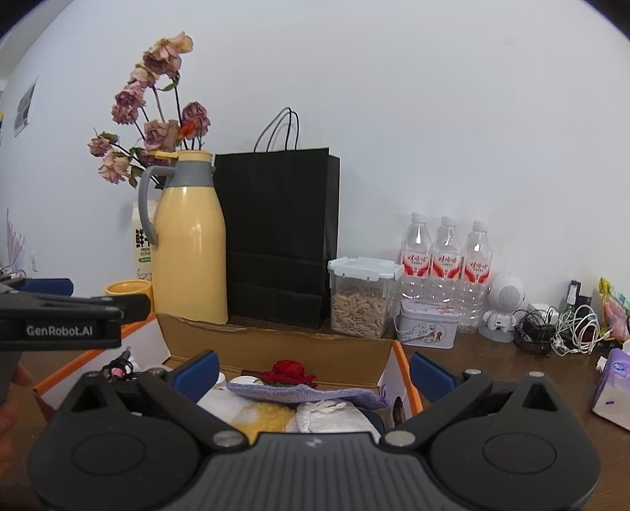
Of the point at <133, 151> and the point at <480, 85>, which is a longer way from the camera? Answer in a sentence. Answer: Of the point at <133, 151> and the point at <480, 85>, the more distant from the viewpoint is the point at <133, 151>.
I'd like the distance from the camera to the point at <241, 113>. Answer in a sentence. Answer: The point at <241, 113> lies at roughly 60.4 centimetres from the camera.
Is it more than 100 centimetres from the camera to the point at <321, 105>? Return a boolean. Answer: False
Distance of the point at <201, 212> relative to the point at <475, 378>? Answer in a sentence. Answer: A string stretched from the point at <475, 378> to the point at <201, 212> would measure 45.5 centimetres.
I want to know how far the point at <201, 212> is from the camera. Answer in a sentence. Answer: The point at <201, 212> lies at roughly 44.1 centimetres from the camera.
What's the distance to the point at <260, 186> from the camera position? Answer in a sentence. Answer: The camera sees the point at <260, 186> at a depth of 53.0 centimetres.
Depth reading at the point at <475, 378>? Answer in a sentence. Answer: The point at <475, 378> appears at a camera distance of 8.1 centimetres.
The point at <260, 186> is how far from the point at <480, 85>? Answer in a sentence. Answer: The segment joining the point at <480, 85> and the point at <260, 186> has a length of 53.1 centimetres.
